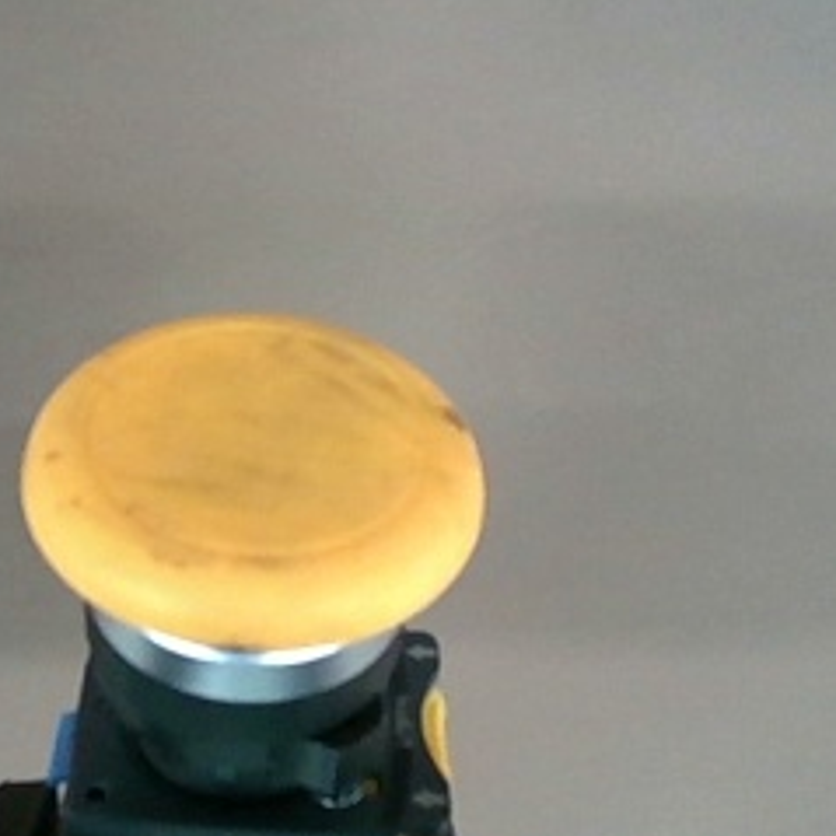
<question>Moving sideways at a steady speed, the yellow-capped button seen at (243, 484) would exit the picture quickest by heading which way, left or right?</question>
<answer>left</answer>
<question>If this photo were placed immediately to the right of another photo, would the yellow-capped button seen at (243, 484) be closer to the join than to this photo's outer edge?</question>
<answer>yes</answer>
